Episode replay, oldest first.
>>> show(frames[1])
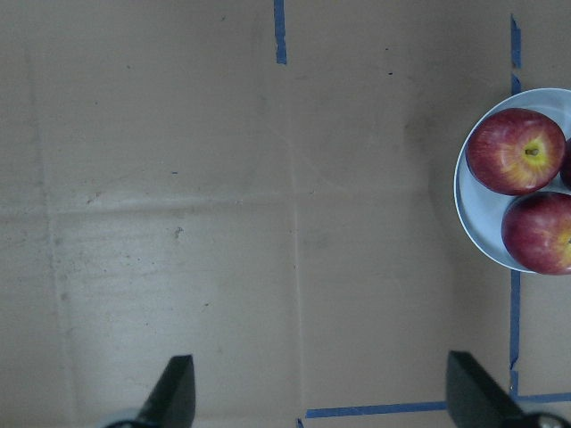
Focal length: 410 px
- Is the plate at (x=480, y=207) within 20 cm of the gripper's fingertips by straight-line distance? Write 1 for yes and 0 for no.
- 0
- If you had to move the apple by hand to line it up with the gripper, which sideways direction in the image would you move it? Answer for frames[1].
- left
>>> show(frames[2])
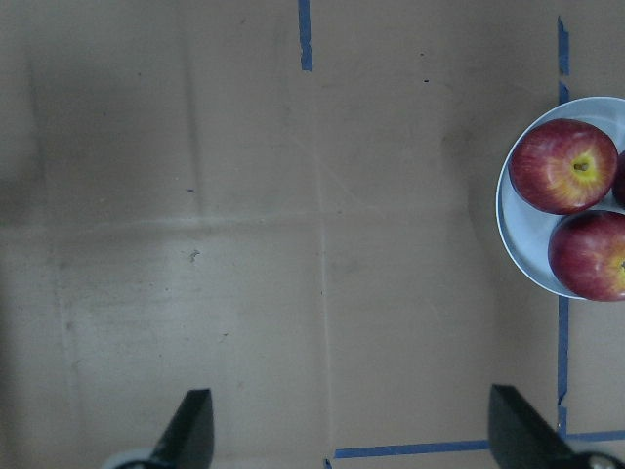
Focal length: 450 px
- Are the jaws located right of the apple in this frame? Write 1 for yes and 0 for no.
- 0
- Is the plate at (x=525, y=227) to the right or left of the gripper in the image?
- right
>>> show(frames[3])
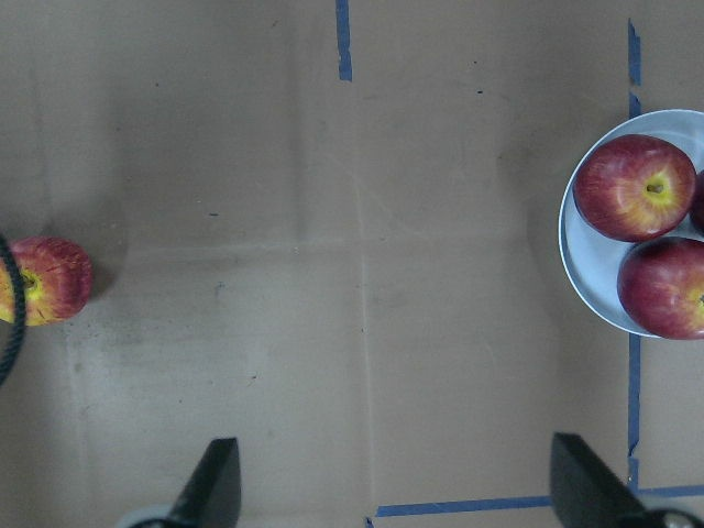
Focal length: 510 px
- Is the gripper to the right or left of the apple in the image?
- left
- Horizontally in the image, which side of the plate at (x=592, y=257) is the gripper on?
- left
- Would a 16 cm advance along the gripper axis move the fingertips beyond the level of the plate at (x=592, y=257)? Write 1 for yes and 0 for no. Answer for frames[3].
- 0
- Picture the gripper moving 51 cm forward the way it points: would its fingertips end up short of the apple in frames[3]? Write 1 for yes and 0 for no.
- 0
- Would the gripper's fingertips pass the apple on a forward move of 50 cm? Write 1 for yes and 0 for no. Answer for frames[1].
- 1
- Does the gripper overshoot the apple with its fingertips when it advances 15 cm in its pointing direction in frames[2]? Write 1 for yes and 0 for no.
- 0
